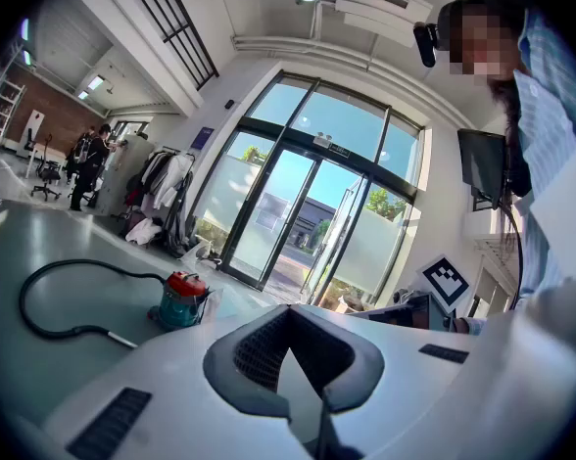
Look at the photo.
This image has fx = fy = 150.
From the camera's point of view, is the spot at pixel column 277, row 103 or the vacuum cleaner at column 182, row 299 farther away?

The spot at pixel column 277, row 103

How much farther away does the spot at pixel column 286, row 287 sit than the spot at pixel column 232, row 141?

Approx. 0.57 metres

distance the spot at pixel column 193, row 115 and the vacuum cleaner at column 182, row 299

Approx. 3.32 metres

What distance is the spot at pixel column 345, row 210 from the camera at?

Approx. 2.45 metres

Find the distance between the spot at pixel column 345, row 210 and the spot at pixel column 277, row 103.

Approx. 2.51 metres

